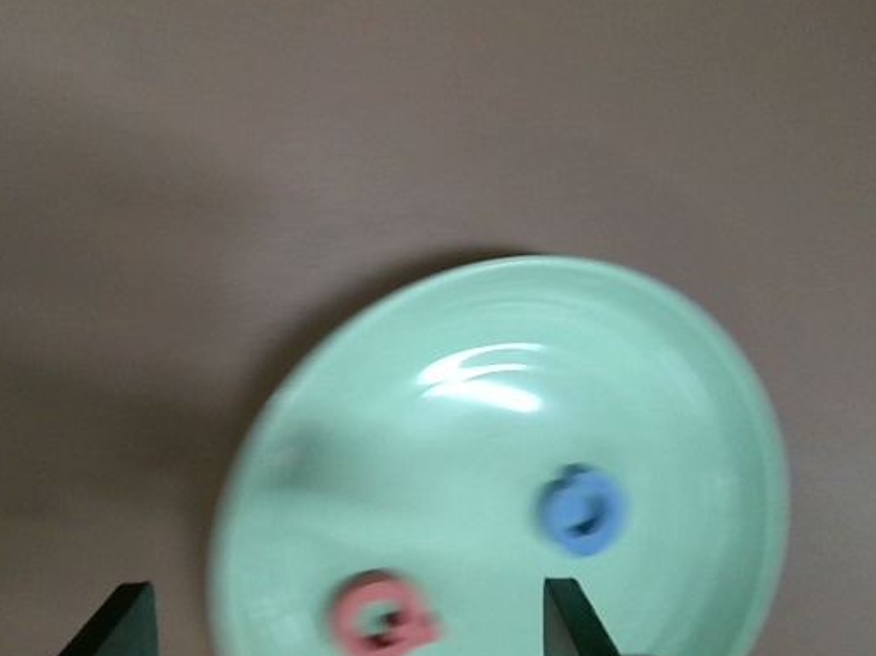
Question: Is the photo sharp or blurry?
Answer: The photo is rather blurry.

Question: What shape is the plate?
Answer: Round

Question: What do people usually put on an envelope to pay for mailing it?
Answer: A postage stamp

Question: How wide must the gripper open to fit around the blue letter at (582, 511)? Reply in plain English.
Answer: The blue letter at (582, 511): about 3 cm.

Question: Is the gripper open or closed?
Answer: It is open.

